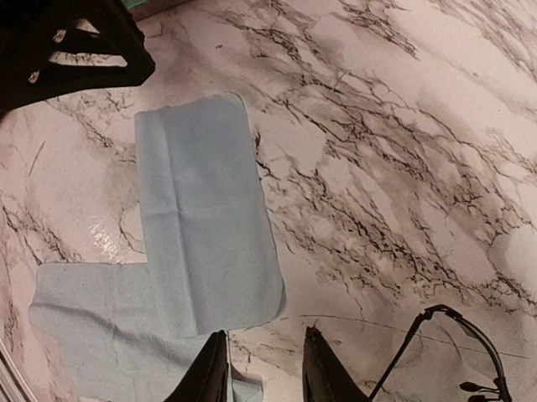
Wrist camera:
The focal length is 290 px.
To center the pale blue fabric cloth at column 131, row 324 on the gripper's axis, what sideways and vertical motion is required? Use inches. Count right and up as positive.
-3.0, -1.6
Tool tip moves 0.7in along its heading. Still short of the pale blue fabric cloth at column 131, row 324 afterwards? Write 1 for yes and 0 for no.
1
